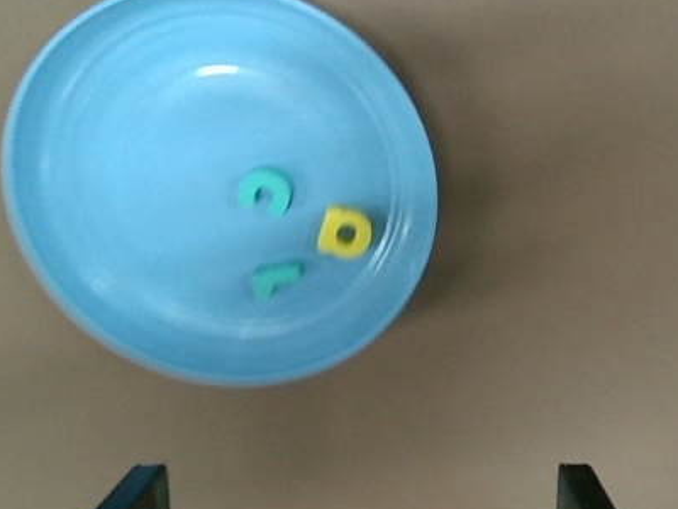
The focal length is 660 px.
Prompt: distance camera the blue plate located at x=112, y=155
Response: 32.3 cm

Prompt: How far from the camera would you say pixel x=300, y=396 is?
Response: 38.4 cm

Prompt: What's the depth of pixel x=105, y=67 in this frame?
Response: 30.3 cm

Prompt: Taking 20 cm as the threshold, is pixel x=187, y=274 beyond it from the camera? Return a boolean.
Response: True

